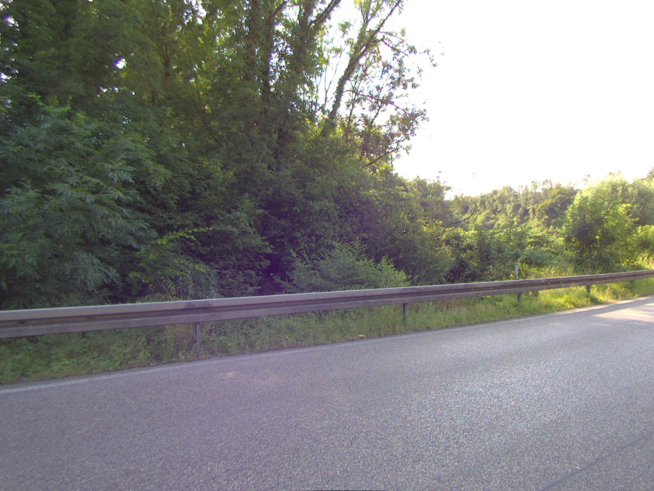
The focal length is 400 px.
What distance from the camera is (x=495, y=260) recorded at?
62.9 ft

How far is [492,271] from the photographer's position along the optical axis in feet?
61.5

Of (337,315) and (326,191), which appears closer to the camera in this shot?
(337,315)

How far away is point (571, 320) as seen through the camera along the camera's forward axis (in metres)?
8.23

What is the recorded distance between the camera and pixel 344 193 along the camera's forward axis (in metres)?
18.7

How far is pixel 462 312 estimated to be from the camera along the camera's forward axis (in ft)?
29.5

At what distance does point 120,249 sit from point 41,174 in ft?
6.96

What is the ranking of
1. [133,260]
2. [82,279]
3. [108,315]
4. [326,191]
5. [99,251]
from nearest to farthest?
1. [108,315]
2. [82,279]
3. [99,251]
4. [133,260]
5. [326,191]

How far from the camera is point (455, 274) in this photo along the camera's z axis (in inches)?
877

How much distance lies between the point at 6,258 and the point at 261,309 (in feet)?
10.8

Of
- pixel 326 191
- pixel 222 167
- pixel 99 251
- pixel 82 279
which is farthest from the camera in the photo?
pixel 326 191

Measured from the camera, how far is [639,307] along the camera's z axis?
403 inches

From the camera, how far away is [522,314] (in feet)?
30.0

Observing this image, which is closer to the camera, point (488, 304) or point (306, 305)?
point (306, 305)

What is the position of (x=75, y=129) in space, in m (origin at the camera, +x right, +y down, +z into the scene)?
(-4.49, -1.98, 7.41)

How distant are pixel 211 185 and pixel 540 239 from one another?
22710 millimetres

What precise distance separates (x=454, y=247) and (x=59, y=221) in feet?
64.0

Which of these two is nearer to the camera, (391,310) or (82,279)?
(82,279)

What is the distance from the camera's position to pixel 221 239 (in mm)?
12556

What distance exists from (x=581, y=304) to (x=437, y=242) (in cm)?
1751

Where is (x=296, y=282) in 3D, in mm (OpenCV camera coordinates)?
(-906, 1060, 12216)

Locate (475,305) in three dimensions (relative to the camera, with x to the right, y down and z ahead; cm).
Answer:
(348, 136, 930)

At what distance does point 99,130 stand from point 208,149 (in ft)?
19.1
